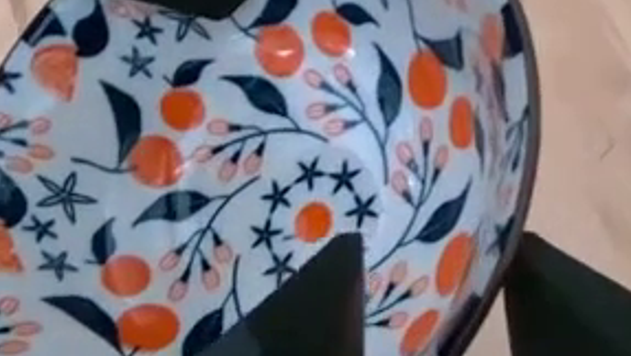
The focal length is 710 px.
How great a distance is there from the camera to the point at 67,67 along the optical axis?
166mm

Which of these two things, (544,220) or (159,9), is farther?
(544,220)

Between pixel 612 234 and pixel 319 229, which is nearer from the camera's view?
pixel 319 229

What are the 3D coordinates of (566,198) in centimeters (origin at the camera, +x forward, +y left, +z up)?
(30.7, -11.1, -0.9)

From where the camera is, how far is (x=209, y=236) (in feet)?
0.557

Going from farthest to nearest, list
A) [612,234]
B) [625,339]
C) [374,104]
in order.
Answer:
[612,234] > [374,104] > [625,339]

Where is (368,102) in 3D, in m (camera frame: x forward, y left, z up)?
(0.161, -0.012, 0.017)

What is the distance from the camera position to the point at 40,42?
0.540 ft

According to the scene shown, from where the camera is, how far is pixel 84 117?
167mm

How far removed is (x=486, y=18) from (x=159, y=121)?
0.084m

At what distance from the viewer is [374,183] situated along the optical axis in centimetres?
15.9

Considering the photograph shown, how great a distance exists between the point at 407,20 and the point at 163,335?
0.281 ft

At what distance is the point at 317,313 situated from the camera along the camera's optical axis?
0.078 meters

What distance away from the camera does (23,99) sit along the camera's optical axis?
0.534ft

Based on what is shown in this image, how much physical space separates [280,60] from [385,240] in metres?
0.049

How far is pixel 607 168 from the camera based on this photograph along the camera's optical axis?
1.009ft

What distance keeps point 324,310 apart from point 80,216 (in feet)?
0.328

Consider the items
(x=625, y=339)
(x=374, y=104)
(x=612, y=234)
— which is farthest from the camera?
(x=612, y=234)

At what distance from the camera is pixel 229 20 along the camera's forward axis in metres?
0.167

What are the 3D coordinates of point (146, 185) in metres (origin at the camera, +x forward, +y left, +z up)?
(0.170, 0.039, -0.002)

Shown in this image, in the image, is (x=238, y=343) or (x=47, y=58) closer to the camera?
(x=238, y=343)

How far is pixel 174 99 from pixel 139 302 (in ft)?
0.155

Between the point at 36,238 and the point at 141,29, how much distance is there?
5.2 centimetres
